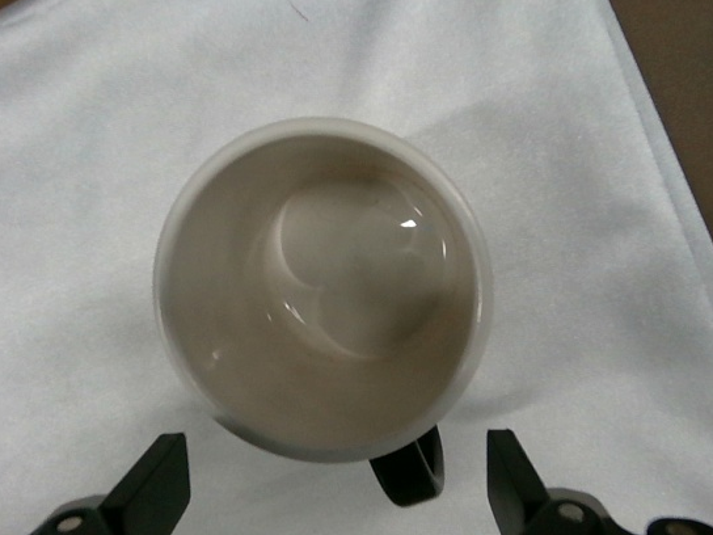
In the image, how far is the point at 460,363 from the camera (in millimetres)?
188

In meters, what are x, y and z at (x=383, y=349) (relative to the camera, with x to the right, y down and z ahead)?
(0.012, 0.035, 0.220)

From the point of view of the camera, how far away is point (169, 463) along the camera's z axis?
5.46 inches

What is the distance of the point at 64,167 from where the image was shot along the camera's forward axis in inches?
9.41

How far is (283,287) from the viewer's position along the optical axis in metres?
0.23

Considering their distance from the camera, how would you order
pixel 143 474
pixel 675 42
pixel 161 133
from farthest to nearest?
pixel 161 133 > pixel 675 42 > pixel 143 474

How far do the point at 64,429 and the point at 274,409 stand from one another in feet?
0.49

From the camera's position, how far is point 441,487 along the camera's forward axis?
0.556ft

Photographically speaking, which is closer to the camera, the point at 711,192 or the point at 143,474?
the point at 143,474

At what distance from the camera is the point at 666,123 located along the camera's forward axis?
19.9cm

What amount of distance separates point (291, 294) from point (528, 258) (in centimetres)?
10.3

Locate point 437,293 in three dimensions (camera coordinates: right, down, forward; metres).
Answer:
(0.034, 0.011, 0.215)

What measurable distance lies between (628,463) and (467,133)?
0.15 m

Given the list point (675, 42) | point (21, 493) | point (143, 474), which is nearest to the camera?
point (143, 474)

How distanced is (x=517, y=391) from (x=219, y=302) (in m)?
0.13

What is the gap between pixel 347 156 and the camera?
8.05 inches

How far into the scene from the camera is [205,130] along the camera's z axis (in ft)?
0.74

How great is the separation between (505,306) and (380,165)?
78mm

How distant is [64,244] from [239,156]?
0.435 feet

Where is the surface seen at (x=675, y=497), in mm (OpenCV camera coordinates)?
(129, 93, 201)

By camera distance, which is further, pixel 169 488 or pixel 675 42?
pixel 675 42

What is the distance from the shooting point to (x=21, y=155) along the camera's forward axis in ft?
0.79

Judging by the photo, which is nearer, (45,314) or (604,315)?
(604,315)
